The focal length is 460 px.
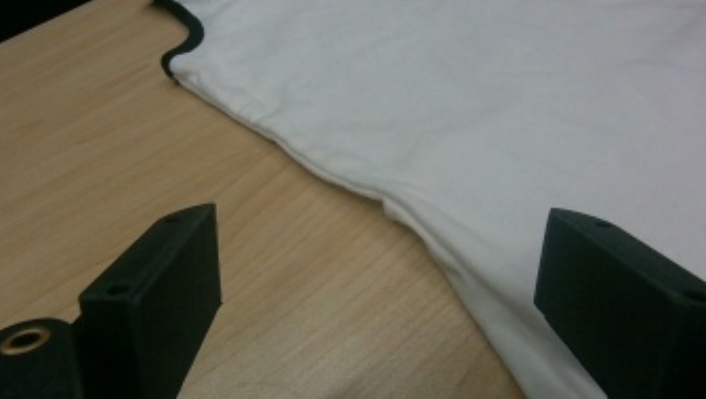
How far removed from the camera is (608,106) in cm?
16.6

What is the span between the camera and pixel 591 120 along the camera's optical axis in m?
0.163

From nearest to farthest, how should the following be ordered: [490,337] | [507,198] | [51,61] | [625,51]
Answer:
1. [490,337]
2. [507,198]
3. [625,51]
4. [51,61]

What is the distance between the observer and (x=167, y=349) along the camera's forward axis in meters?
0.073

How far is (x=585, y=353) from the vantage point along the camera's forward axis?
0.273 feet

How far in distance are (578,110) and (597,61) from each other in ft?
0.104

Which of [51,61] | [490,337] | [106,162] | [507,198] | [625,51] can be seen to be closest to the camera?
[490,337]

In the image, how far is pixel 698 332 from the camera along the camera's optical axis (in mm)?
64

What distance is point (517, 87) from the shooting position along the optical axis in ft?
0.603

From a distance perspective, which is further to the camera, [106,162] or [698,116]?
[106,162]

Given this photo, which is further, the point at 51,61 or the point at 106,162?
the point at 51,61

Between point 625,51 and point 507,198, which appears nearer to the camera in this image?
point 507,198

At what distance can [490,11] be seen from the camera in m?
0.228

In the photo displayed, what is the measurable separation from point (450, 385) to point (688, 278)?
0.063 m

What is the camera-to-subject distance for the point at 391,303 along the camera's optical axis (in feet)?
0.440

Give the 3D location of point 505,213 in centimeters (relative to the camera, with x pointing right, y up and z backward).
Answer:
(4.7, -0.4, -14.4)

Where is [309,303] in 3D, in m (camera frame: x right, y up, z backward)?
(-0.013, -0.032, -0.140)

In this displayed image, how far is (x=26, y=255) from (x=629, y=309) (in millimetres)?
213

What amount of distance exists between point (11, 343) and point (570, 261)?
0.092 m

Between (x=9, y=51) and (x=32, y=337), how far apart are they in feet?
1.371

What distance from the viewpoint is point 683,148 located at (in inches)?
5.77

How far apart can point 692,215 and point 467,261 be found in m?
0.063

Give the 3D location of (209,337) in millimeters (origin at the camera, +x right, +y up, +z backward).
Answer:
(-45, -43, -140)
